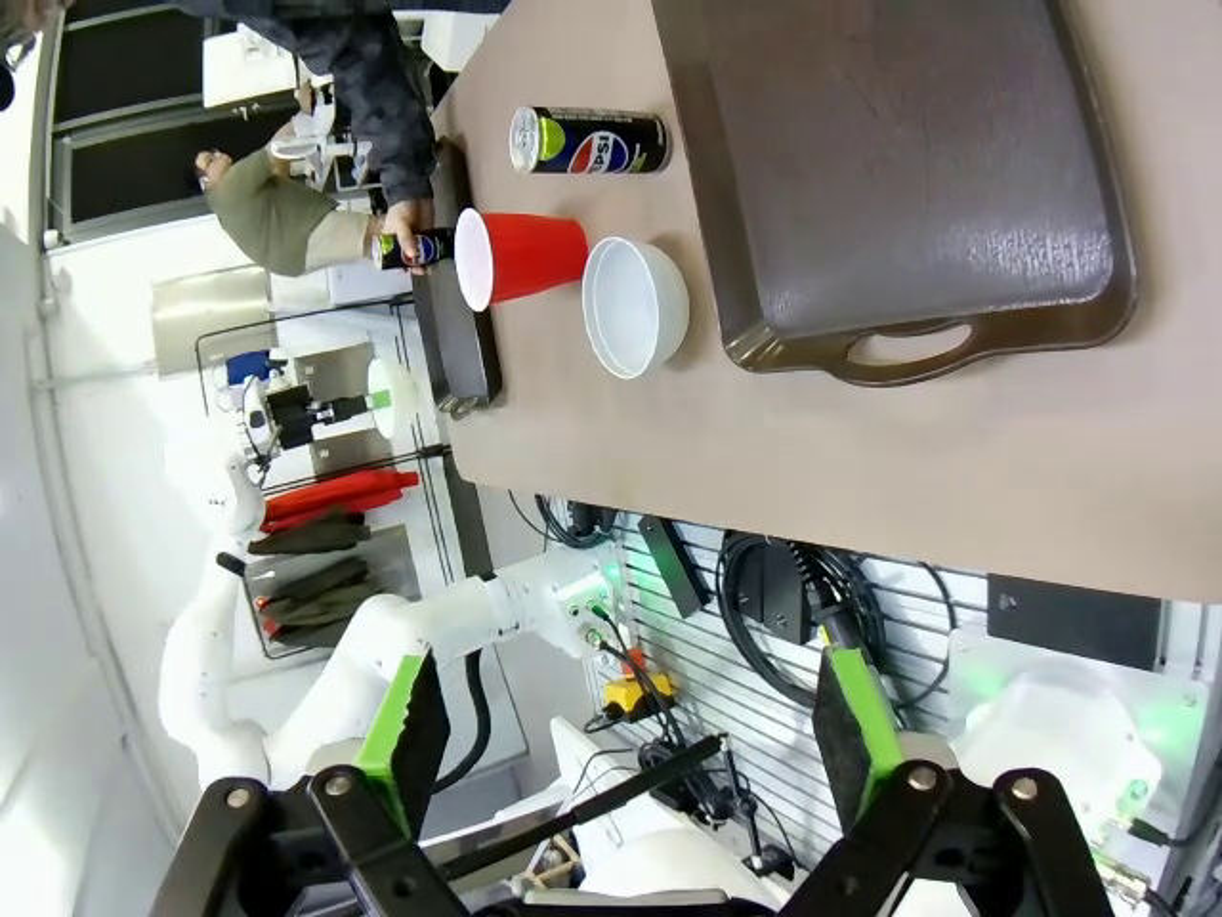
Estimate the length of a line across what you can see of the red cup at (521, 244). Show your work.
Actual size ≈ 7.8 cm
Edge pixels: (521, 214), (521, 297)
Apparent size = 297 - 214 = 83 px
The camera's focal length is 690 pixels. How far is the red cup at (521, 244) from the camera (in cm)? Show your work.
Depth = focal length · actual size / apparent size = 690 · 7.8 / 83 = 64.8 cm
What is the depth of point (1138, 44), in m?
0.196
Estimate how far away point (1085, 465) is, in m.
0.285
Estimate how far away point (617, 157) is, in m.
0.483
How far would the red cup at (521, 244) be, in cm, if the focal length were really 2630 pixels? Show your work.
Depth = focal length · actual size / apparent size = 2630 · 7.8 / 83 = 247.2 cm
